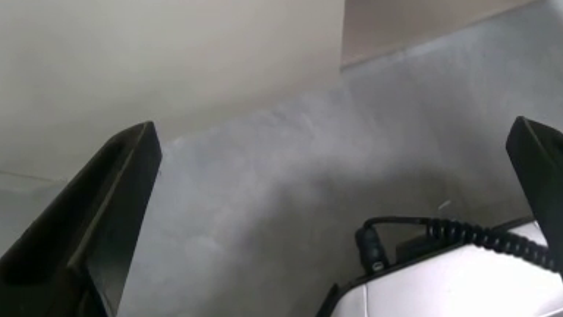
Seen from the camera, pixel (340,237) lies at a depth of 0.707 m.
A string stretched from pixel (396,206) to pixel (283,121) would measure 0.213 m.
Pixel (396,206) sits 0.709 m from the camera.
Seen from the camera, pixel (310,260) lies at a depth of 0.704 m.
